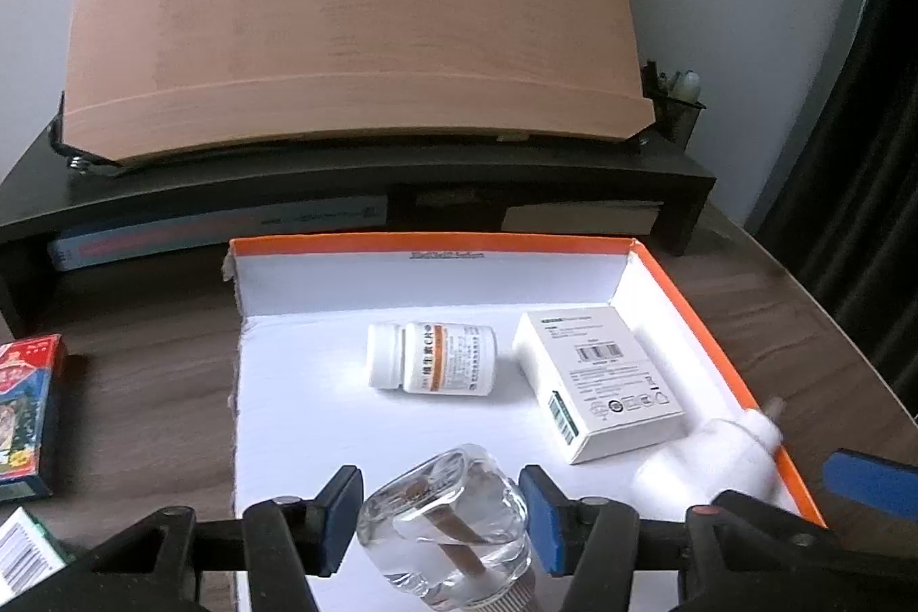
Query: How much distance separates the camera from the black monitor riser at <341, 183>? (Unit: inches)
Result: approximately 9.4 in
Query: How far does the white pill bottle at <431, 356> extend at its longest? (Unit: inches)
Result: approximately 2.2 in
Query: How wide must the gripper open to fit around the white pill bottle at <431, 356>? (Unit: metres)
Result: approximately 0.031 m
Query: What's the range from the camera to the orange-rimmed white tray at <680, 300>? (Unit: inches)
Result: approximately 9.5 in
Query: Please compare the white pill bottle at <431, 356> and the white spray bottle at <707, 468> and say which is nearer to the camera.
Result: the white spray bottle
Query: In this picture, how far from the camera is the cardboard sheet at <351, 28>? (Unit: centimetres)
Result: approximately 23.8 cm
